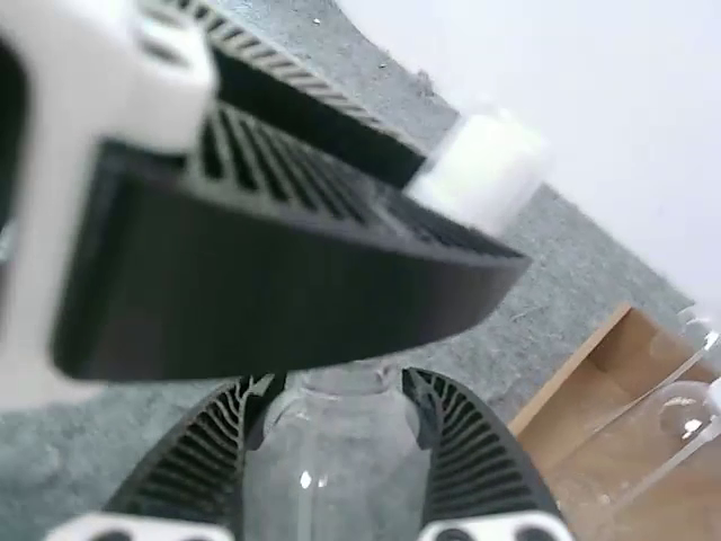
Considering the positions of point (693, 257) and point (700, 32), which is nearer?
point (700, 32)

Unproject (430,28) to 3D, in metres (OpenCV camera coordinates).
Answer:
(0.059, -0.246, 0.516)

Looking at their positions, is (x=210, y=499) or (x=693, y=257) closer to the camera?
(x=210, y=499)

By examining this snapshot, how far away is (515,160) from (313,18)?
565 millimetres

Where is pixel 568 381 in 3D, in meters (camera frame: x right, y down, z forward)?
(0.116, 0.065, 0.302)

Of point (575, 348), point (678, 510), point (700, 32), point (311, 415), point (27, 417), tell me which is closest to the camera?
point (311, 415)

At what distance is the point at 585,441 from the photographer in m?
0.276

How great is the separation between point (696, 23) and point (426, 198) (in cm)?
39.0

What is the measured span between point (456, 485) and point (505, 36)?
0.465 metres

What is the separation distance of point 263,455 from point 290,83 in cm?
6.6

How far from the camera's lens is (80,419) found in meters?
0.209

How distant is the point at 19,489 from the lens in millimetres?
185

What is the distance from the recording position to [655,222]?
420 millimetres

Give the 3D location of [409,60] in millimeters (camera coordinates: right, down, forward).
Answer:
(40, -226, 546)

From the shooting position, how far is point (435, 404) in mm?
107

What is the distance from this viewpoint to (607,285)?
0.384 metres

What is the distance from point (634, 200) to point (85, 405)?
0.416 metres

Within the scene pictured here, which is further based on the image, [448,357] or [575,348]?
[575,348]

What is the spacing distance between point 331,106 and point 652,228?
1.366ft

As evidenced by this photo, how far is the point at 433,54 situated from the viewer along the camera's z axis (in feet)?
1.716

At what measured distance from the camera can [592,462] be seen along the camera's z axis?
268 millimetres

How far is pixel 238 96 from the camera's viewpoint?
7.7 cm

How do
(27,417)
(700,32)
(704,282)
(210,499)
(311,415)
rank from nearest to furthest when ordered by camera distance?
1. (210,499)
2. (311,415)
3. (27,417)
4. (700,32)
5. (704,282)
